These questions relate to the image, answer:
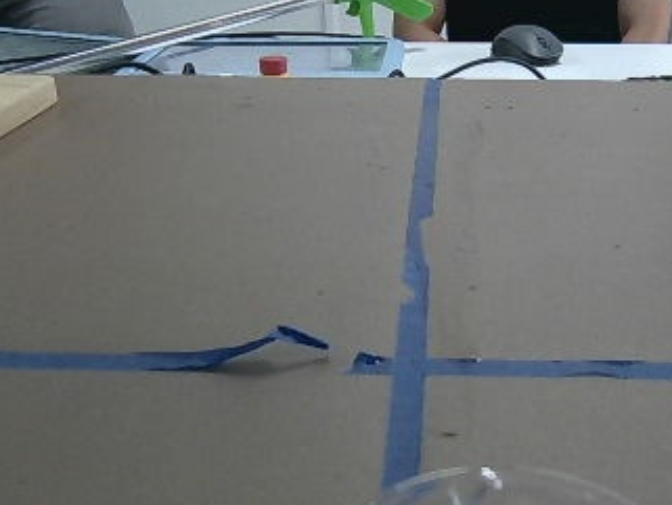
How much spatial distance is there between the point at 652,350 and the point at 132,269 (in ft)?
0.641

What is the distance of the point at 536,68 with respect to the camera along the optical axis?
1.185 meters

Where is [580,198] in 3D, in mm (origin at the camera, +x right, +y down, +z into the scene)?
(114, -25, 444)

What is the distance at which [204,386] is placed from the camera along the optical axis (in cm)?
29.6

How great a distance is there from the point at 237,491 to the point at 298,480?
0.015 m

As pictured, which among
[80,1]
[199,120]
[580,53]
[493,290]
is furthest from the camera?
[80,1]

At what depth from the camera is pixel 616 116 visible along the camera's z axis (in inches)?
22.65

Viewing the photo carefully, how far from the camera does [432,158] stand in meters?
0.502

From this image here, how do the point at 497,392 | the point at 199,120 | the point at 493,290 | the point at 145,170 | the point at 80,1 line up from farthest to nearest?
the point at 80,1, the point at 199,120, the point at 145,170, the point at 493,290, the point at 497,392

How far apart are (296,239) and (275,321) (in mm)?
74

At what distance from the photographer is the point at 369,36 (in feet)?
3.988

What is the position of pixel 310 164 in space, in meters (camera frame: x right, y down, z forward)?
(-0.013, -0.045, 0.498)

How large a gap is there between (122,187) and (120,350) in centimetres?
16.5

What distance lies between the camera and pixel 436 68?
1.187 meters

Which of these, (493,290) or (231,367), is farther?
(493,290)

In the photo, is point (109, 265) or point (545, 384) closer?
point (545, 384)

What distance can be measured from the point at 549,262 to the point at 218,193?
0.163 meters

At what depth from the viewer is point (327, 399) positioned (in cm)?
28.7

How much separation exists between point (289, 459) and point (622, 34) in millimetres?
1440

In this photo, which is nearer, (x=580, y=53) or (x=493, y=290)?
(x=493, y=290)

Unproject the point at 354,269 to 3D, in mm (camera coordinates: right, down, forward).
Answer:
(7, 6, 374)

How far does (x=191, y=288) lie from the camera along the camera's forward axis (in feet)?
1.186

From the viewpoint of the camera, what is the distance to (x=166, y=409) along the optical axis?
0.286 metres
